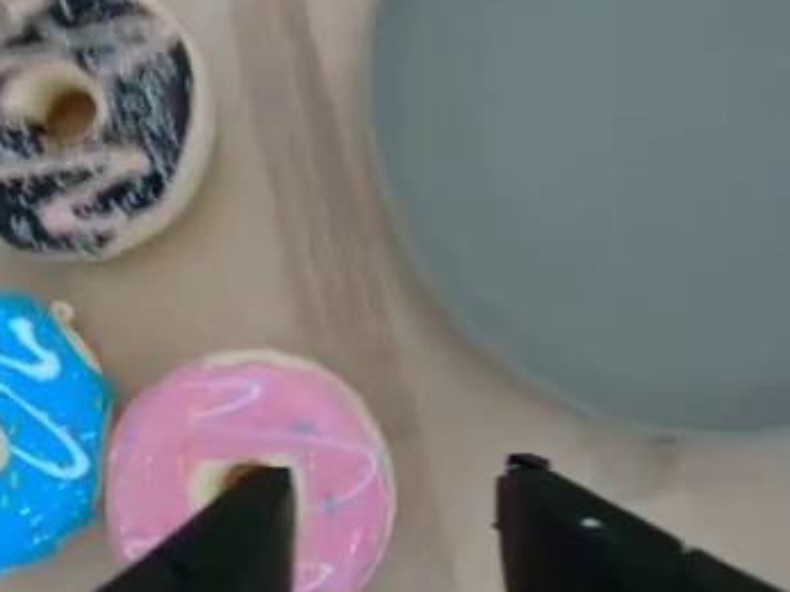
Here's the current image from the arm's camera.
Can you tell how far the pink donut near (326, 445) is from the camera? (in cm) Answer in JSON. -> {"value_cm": 18.9}
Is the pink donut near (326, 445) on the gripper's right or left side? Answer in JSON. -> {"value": "left"}
